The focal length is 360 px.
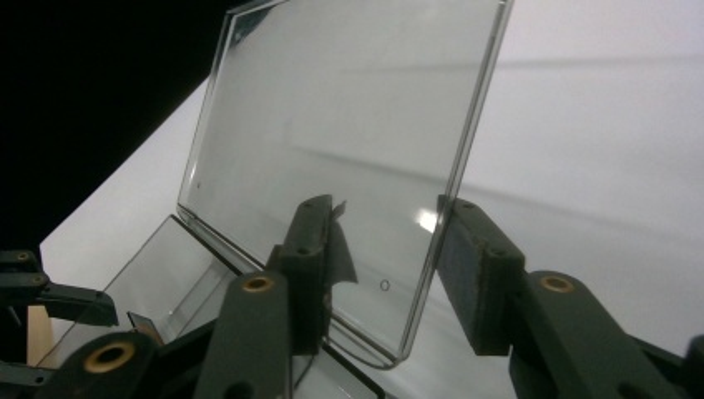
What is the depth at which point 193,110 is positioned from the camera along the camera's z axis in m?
0.471

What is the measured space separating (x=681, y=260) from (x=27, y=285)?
1.009ft

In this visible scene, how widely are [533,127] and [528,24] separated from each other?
0.087 m

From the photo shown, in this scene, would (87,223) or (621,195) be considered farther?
(87,223)

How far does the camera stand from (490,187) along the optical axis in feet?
0.540

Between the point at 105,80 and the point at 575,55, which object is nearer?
the point at 575,55

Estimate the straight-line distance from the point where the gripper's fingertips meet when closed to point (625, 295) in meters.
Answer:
0.083

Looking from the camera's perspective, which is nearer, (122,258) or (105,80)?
(122,258)

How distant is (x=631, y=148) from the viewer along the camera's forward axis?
0.141 meters

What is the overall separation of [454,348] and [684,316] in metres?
0.069

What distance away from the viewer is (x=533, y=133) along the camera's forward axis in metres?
0.169

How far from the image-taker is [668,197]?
0.410ft

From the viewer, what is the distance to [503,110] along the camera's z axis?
0.614 feet

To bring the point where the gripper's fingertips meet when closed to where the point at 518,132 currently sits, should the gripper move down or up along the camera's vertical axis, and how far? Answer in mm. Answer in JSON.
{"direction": "up", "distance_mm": 39}

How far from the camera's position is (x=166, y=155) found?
1.376 ft

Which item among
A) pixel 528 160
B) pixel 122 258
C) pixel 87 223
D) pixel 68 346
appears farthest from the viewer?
pixel 87 223

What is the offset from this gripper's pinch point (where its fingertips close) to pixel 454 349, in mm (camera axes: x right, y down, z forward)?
(29, 49, 20)

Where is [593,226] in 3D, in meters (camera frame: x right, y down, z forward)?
(0.089, 0.010, 0.132)

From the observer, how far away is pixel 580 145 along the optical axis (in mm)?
153

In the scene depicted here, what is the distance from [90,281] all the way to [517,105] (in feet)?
1.231

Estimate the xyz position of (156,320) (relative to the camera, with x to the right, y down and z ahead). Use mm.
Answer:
(-122, 76, 224)

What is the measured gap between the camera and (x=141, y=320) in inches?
8.51

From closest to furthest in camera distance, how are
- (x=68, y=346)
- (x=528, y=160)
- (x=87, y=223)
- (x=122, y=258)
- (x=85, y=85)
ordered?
1. (x=528, y=160)
2. (x=68, y=346)
3. (x=122, y=258)
4. (x=87, y=223)
5. (x=85, y=85)

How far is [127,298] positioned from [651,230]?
254 mm

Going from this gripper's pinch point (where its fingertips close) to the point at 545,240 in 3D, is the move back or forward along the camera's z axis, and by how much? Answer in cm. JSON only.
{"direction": "forward", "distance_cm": 2.6}

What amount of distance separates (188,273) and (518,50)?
243mm

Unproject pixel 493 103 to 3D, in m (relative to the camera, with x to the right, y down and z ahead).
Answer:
(0.077, -0.051, 0.193)
